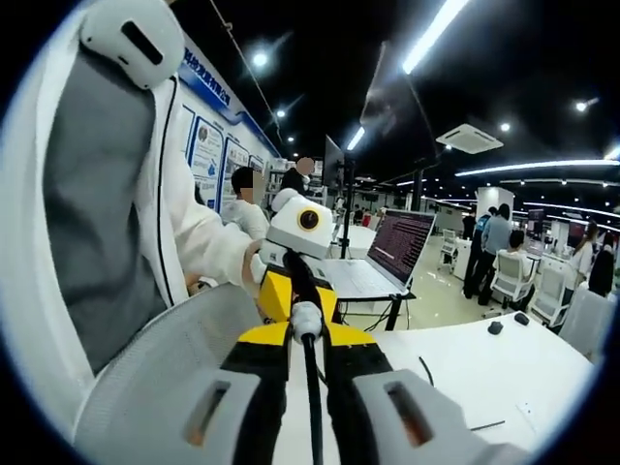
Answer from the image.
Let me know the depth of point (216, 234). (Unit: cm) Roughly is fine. 34 centimeters
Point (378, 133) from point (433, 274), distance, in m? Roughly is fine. 4.04 meters
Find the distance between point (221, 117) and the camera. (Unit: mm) 2043 millimeters
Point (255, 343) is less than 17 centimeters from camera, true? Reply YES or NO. YES
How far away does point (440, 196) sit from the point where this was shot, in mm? 5101 millimeters
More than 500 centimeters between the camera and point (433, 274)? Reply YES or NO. NO
